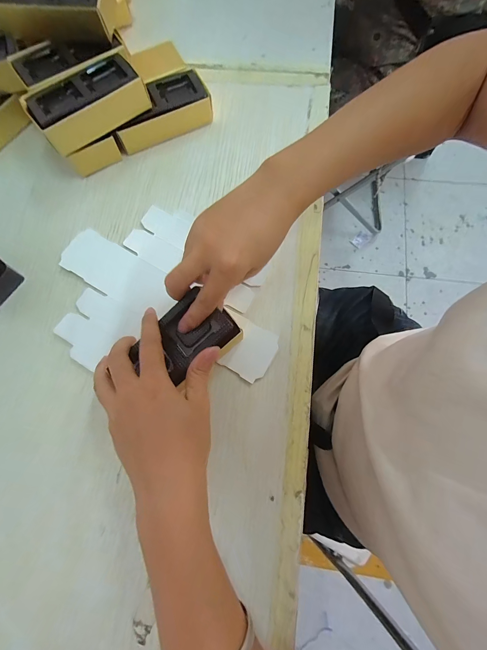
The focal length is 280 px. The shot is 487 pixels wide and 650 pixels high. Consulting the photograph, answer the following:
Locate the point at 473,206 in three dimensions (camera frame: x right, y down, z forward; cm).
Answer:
(93.7, -48.3, 113.4)

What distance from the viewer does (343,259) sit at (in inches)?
42.76

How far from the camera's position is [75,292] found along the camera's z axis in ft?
0.967

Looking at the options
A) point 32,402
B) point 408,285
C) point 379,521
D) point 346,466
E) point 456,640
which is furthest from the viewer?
point 408,285

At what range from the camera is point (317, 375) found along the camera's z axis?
46.6 centimetres

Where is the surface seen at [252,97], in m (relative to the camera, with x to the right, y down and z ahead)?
(0.012, -0.289, 0.353)

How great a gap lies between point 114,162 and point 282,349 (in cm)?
30.3

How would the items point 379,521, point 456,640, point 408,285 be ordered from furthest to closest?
point 408,285, point 379,521, point 456,640

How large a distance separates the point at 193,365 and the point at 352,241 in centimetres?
106.8

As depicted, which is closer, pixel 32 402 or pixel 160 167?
pixel 32 402

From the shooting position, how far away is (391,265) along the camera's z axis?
3.518 feet

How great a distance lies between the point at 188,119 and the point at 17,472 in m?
0.416

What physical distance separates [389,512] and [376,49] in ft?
2.688

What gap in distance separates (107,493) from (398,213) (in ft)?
4.274

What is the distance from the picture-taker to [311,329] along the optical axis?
0.281 meters

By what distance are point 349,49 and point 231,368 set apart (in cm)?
74.8

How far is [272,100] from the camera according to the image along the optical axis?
1.163 ft

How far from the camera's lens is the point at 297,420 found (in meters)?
0.260

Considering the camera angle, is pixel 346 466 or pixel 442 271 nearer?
pixel 346 466

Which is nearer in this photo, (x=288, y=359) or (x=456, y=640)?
(x=456, y=640)

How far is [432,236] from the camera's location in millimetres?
1097

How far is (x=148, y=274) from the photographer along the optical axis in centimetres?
30.1

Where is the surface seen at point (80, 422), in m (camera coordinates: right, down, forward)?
(-0.156, 0.093, 0.265)
